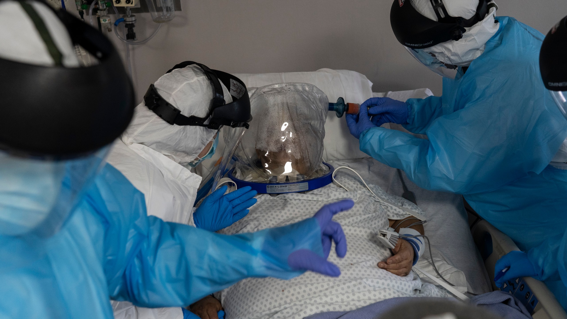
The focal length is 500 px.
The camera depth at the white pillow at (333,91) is 67.5 inches.
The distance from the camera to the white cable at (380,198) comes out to 55.5 inches.
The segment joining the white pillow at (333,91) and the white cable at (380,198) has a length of 18.6 inches.
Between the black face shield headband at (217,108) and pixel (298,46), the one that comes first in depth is the black face shield headband at (217,108).
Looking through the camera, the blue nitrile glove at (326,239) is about 34.9 inches away.
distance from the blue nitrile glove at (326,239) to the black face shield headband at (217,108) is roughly 17.6 inches
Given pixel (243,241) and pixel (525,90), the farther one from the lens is pixel (525,90).
